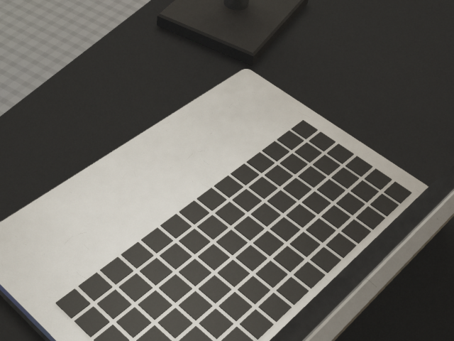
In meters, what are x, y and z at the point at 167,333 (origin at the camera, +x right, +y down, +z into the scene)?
(-0.038, 0.105, 0.475)

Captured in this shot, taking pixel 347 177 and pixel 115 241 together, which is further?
pixel 347 177

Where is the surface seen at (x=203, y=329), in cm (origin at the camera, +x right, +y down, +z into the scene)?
(-1.6, 10.4, 47.9)

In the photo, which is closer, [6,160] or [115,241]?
[115,241]

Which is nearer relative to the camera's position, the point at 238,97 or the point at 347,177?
the point at 347,177

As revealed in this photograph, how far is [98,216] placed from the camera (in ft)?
1.753

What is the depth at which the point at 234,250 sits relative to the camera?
1.720ft

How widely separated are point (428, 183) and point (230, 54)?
0.219 metres

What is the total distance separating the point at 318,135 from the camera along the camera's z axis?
2.016 feet

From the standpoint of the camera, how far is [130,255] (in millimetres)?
512

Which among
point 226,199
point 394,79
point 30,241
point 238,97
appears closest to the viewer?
point 30,241

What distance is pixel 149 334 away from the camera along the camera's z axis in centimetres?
47.1

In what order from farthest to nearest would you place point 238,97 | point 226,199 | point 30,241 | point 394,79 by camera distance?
point 394,79, point 238,97, point 226,199, point 30,241

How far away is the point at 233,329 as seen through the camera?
0.480 m

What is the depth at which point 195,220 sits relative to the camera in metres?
0.539

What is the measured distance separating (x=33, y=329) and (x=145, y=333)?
75 millimetres

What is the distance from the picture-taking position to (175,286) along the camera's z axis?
1.635ft

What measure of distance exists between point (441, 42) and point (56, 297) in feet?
1.549

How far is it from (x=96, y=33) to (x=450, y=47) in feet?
4.881

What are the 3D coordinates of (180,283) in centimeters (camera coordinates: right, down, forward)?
(-3.2, 7.7, 50.0)

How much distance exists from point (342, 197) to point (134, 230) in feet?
0.534

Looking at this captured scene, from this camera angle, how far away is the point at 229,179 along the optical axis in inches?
22.46

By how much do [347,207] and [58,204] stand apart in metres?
0.217
